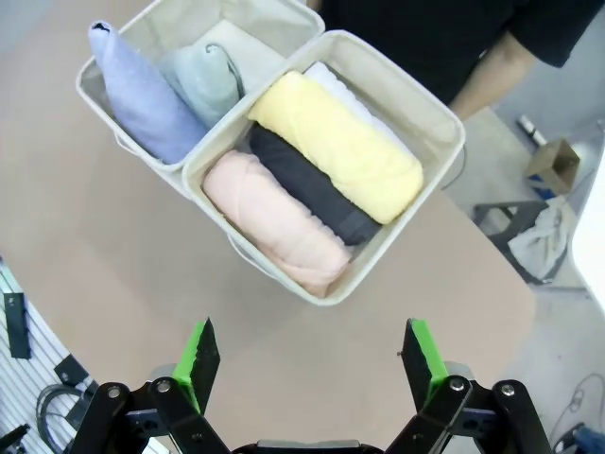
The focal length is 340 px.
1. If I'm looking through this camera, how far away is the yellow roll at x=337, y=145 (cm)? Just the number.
37.0
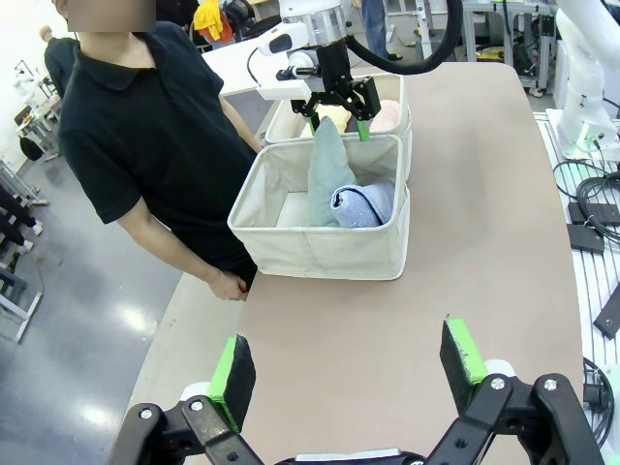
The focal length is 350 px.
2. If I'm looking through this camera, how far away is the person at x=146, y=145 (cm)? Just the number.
62.9
